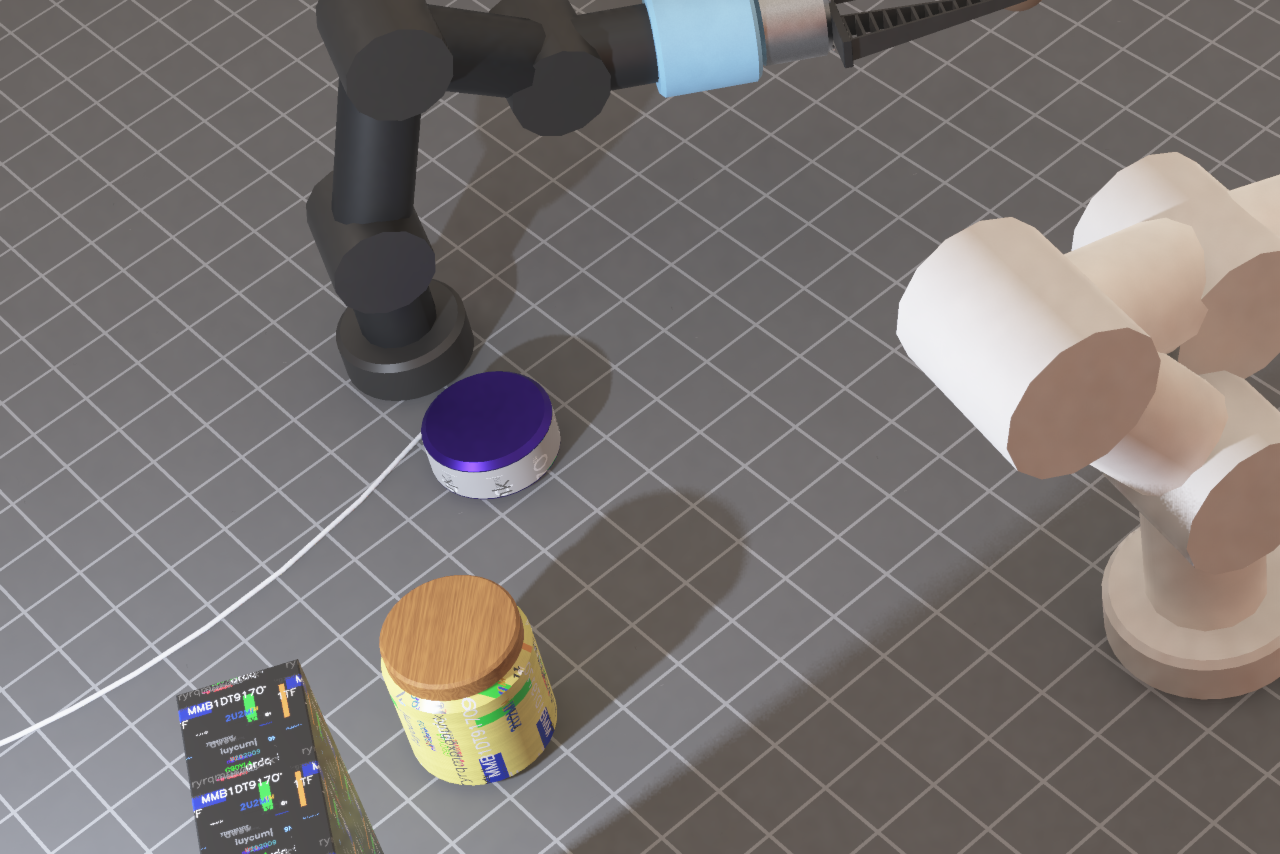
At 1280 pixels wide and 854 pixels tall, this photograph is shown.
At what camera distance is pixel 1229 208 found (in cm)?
147.6

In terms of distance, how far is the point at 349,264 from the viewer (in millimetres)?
1747

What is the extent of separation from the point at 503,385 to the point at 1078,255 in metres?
0.494

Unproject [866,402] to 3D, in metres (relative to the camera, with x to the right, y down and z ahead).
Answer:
(0.143, -0.015, 1.767)

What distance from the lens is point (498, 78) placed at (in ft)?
5.716

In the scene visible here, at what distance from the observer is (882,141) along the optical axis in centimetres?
192.5

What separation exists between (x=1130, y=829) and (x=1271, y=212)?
13.47 inches

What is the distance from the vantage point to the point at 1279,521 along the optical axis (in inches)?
58.63

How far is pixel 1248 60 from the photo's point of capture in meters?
1.914

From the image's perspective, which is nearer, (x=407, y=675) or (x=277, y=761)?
(x=277, y=761)

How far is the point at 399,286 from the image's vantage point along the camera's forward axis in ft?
5.818

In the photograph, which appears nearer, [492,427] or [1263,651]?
[1263,651]

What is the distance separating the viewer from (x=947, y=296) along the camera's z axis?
1354 mm

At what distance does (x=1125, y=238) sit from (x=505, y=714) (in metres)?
0.439

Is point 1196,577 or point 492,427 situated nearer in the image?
point 1196,577

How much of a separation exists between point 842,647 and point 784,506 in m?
0.117

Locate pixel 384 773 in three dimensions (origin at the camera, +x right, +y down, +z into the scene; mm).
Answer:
(-150, 203, 1640)
